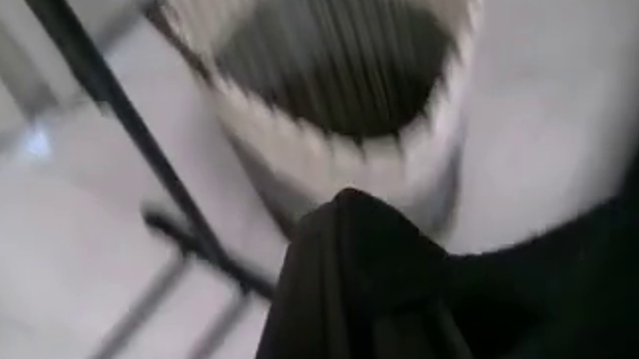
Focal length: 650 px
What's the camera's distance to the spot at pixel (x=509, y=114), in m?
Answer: ~1.160 m
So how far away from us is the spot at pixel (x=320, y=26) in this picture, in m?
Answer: ~1.074 m
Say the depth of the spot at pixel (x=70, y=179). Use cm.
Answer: ~124.6 cm
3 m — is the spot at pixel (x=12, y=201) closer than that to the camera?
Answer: yep
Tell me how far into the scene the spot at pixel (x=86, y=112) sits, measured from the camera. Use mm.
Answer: ~1346 mm
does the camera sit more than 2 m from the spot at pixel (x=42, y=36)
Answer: nope
